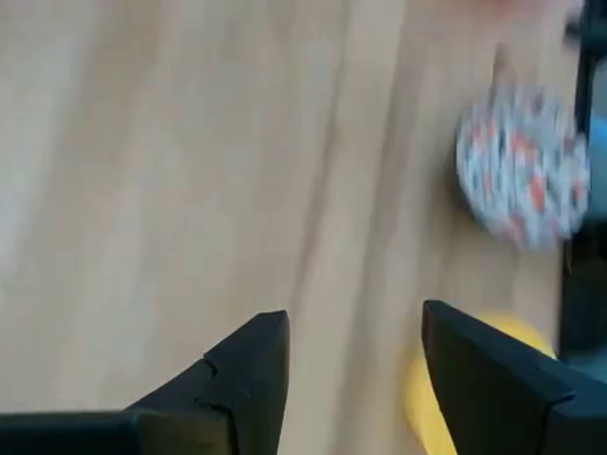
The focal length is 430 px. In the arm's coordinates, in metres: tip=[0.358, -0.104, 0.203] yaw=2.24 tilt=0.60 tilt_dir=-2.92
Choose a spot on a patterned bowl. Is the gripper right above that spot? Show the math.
Patterned bowl: at (521, 151)
Going straight down, the gripper lands at: (246, 322)
Offset right in the image ~ 0.199 m
Offset up in the image ~ 0.127 m
Image right, in the arm's axes = (cos(yaw), sin(yaw)) = (cos(2.24), sin(2.24)) = (-0.620, 0.784)
Image up, in the arm's axes = (-sin(yaw), cos(yaw)) = (-0.784, -0.620)
Move = offset right * image right + offset up * image up = 0.199 * (-0.620, 0.784) + 0.127 * (-0.784, -0.620) = (-0.223, 0.077) m
New position = tip + move = (0.358, -0.104) + (-0.223, 0.077) = (0.135, -0.027) m
Length of the move = sqrt((-0.223)**2 + 0.077**2) = 0.236 m
Lined up (within 0.02 m)? 0.236 >= 0.02, so no
